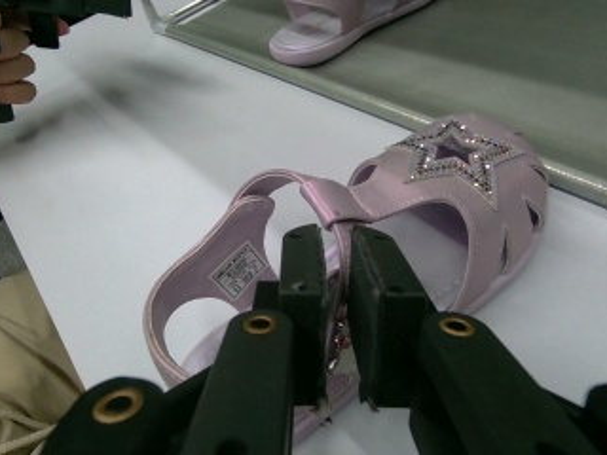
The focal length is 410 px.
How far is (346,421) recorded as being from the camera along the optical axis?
0.143m

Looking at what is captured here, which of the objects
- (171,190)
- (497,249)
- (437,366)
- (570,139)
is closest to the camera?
(437,366)

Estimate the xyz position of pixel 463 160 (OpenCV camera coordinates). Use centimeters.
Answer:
(5.8, -2.5, 15.1)

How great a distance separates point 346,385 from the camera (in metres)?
0.130

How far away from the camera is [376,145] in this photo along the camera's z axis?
239 millimetres

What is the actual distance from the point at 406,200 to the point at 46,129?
0.357 metres

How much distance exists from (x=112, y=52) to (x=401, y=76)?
33.5 cm

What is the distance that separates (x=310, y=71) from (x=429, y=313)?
26.6 cm

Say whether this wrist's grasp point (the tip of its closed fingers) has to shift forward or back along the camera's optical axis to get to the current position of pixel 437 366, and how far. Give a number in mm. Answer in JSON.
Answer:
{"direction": "back", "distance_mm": 49}

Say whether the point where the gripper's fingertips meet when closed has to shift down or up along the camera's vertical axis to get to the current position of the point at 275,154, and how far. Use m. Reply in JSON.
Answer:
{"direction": "up", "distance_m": 0.052}

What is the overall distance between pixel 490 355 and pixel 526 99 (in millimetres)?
216

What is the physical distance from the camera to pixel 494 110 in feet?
0.762

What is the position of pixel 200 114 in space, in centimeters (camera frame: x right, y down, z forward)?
(-7.8, -8.5, 30.9)

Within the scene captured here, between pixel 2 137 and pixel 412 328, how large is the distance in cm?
43.2

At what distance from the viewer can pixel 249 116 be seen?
11.41 inches

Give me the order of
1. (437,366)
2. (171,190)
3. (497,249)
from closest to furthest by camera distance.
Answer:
(437,366) → (497,249) → (171,190)

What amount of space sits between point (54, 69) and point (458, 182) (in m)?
0.493

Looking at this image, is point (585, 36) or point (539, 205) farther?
point (585, 36)

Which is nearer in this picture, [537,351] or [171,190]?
[537,351]

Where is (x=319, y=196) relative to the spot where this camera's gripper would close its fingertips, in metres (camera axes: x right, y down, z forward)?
(-0.002, -0.015, -0.002)

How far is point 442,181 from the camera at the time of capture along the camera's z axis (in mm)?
135

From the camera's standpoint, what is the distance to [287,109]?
11.25 inches

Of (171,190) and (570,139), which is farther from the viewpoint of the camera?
(171,190)

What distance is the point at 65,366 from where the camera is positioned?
0.943ft

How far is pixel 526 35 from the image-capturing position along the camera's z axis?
274mm

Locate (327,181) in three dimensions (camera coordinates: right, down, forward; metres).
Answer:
(0.007, -0.013, 0.119)

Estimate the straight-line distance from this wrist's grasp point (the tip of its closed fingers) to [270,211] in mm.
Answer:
40
